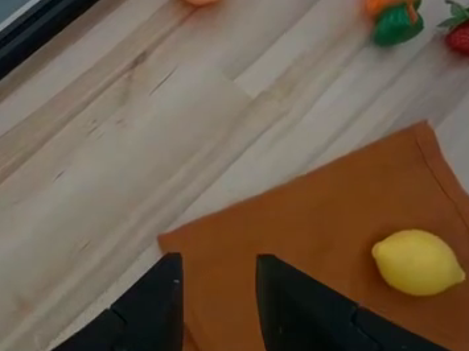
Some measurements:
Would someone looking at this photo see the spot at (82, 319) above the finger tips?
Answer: No.
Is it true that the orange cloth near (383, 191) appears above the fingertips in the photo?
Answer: Yes.
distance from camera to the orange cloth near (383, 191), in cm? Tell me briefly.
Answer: Looks like 31.9cm.
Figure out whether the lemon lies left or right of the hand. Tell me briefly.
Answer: Looks like right.
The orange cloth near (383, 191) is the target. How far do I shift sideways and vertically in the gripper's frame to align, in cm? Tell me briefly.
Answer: It's 13.9cm right and 4.4cm down.
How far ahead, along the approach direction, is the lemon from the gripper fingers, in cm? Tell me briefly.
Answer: 14.9cm or so.
